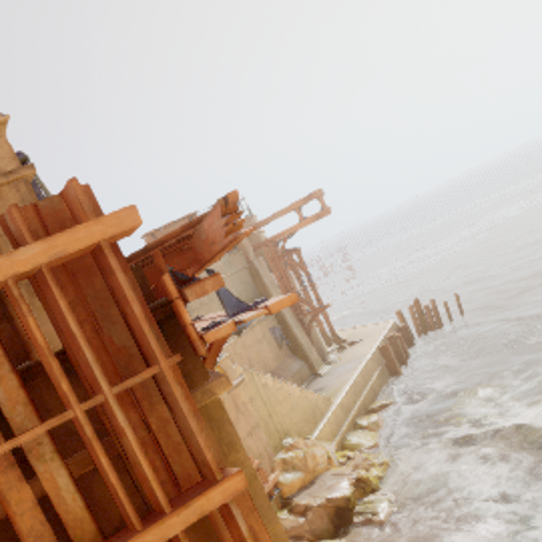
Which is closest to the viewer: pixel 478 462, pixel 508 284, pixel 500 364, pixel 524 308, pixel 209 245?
pixel 209 245

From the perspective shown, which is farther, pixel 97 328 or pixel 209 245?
pixel 209 245

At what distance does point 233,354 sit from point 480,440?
8.46 m

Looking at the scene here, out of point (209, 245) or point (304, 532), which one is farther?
point (304, 532)

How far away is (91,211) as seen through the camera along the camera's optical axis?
4093 mm

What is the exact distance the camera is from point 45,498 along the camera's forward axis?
3805mm

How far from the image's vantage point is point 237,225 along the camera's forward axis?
4229 mm

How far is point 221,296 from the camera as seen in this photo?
16.0ft

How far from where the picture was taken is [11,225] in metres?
3.97

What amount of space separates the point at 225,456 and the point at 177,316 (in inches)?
42.6

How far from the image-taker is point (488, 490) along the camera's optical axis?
575 inches

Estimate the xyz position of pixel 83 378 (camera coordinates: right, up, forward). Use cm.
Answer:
(-122, -70, 403)

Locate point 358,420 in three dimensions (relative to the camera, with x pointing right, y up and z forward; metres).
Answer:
(2.88, -5.02, 21.20)

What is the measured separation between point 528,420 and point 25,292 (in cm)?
1654

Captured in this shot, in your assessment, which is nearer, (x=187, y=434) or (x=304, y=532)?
(x=187, y=434)

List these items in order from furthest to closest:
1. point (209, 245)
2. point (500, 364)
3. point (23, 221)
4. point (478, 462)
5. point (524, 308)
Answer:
point (524, 308) > point (500, 364) > point (478, 462) > point (209, 245) > point (23, 221)

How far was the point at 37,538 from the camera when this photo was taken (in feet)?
11.9

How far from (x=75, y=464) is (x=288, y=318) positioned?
22.5m

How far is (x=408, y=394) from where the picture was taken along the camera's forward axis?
26.7 metres

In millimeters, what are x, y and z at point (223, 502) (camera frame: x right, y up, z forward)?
(-307, -1523, 4014)

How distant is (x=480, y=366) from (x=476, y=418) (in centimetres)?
797

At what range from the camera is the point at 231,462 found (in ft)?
14.9

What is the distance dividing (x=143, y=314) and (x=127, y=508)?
1.24 meters
